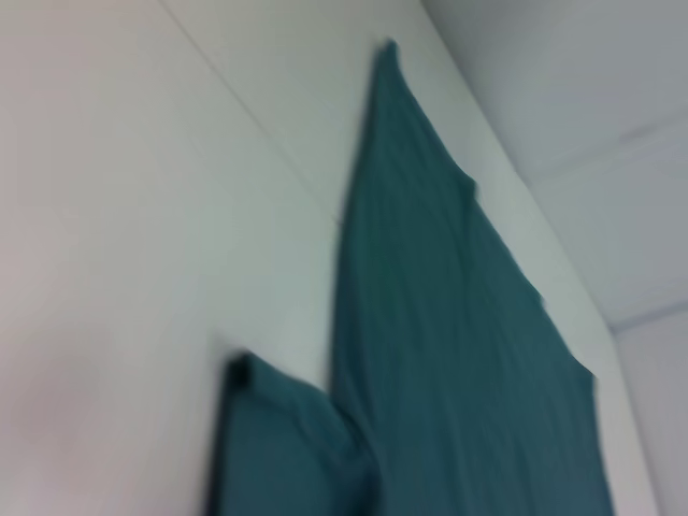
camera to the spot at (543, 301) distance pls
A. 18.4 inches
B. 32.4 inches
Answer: B
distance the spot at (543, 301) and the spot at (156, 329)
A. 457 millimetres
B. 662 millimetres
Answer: B
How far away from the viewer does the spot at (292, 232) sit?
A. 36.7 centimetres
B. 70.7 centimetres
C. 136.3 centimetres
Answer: A
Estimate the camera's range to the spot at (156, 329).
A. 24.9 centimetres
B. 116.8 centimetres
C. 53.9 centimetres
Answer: A
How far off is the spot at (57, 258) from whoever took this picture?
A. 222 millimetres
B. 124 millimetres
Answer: A
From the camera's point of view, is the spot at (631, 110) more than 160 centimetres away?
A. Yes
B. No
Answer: B
